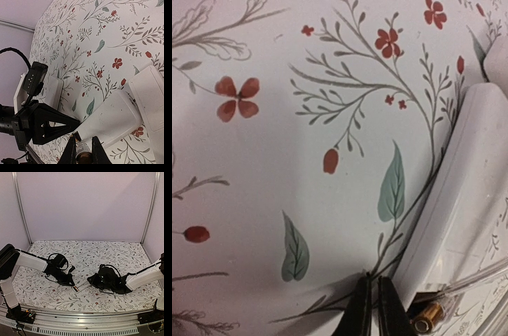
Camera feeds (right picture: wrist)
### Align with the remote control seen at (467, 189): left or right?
right

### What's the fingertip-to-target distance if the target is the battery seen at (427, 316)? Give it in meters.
0.034 meters

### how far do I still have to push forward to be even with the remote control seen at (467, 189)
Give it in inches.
0.7 inches

